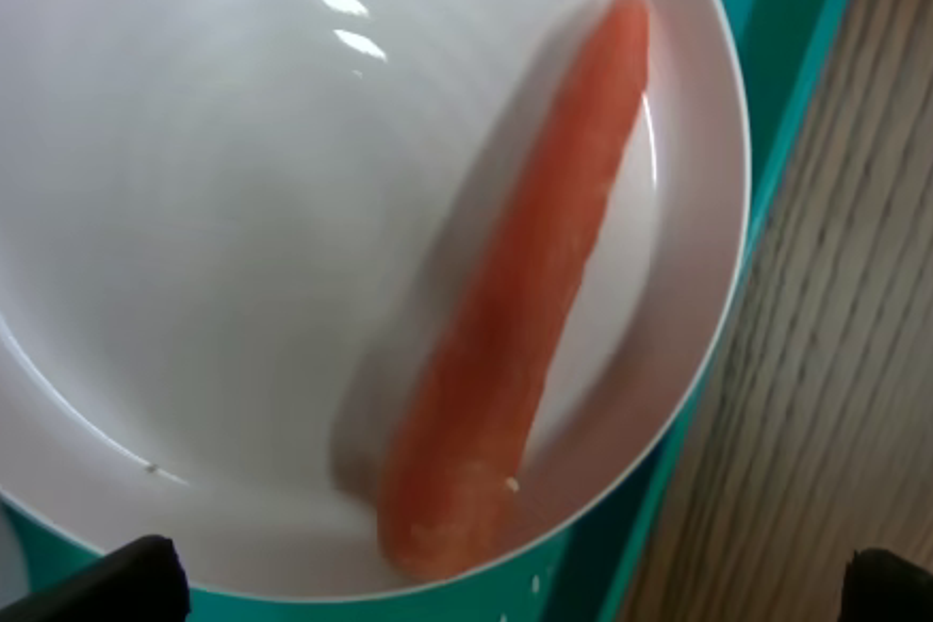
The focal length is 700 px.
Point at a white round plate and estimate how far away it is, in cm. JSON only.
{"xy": [179, 139], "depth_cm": 15.1}
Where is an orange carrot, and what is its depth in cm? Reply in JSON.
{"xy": [459, 444], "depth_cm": 15.3}
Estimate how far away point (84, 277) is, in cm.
15.6
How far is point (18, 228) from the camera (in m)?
0.148
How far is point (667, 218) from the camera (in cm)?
16.3
